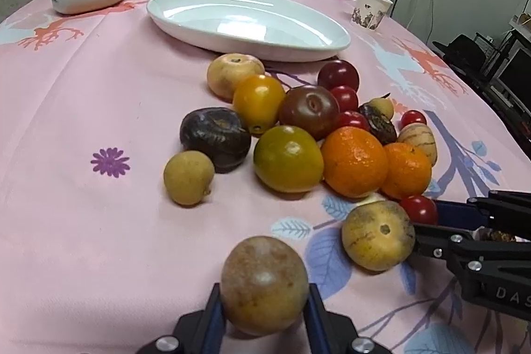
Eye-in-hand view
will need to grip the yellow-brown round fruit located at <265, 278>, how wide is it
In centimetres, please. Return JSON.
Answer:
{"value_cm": 3.3}
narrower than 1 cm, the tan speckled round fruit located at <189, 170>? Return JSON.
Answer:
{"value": false}
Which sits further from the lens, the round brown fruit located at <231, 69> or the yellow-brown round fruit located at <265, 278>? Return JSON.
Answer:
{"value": "round brown fruit"}
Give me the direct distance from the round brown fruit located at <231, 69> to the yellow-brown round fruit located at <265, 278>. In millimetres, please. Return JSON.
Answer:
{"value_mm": 166}
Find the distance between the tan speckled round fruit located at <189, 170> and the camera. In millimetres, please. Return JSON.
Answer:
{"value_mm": 141}
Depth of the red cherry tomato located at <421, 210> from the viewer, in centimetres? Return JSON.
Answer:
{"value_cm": 16.2}
